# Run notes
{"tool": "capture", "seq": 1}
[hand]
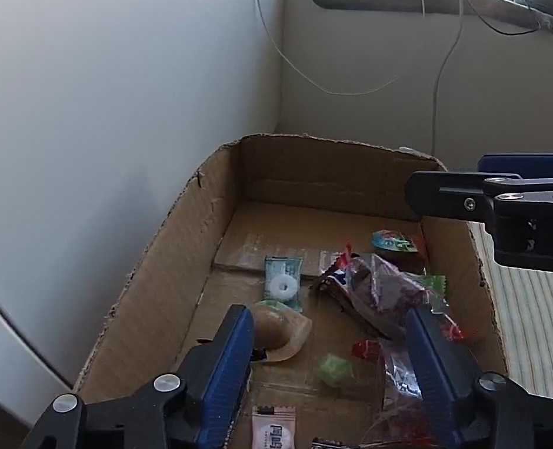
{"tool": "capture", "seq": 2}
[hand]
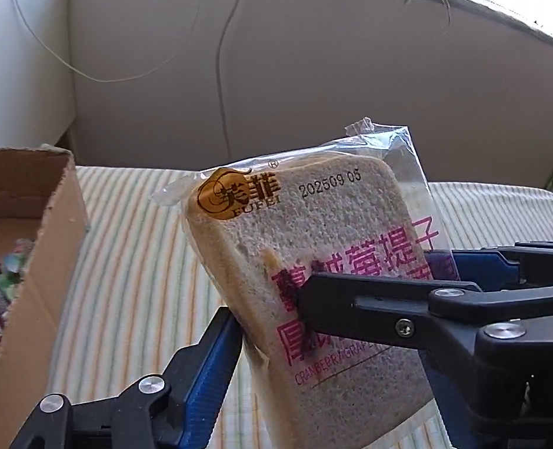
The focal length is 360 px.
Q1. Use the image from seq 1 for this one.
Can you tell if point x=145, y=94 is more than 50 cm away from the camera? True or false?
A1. False

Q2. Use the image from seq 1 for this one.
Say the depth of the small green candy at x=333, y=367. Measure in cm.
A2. 18.9 cm

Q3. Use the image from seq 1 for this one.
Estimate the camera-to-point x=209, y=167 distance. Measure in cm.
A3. 25.2 cm

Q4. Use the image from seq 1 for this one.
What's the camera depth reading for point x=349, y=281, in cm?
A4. 21.5 cm

